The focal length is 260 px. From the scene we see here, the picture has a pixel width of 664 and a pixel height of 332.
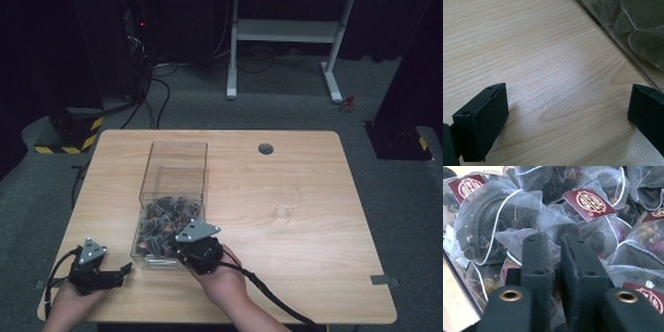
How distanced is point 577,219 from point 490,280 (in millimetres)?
49

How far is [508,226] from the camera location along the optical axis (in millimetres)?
124

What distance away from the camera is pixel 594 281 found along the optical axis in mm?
76

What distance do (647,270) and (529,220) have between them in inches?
2.28

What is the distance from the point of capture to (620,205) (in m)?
0.144

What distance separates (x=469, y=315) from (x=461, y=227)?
9.2 cm

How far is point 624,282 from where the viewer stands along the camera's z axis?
11.7 cm

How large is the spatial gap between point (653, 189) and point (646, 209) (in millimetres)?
12

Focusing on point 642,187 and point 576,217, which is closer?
point 576,217

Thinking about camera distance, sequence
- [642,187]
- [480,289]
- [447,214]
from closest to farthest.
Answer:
[480,289], [447,214], [642,187]

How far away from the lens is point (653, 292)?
0.114 m

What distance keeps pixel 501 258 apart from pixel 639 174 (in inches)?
3.65

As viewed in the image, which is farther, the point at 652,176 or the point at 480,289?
the point at 652,176

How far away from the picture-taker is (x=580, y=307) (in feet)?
0.255

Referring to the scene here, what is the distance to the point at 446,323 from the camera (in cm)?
18.5

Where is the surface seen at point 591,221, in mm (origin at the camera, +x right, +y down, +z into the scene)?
(17, -13, 120)

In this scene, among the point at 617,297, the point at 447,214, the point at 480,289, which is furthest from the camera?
the point at 447,214

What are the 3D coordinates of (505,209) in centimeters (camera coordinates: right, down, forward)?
(-2.3, -1.9, 12.1)

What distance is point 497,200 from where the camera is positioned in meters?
0.126

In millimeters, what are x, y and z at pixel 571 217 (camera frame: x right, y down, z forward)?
(8, -15, 123)

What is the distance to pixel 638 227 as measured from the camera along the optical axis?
0.414ft

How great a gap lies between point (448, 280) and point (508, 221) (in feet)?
0.364
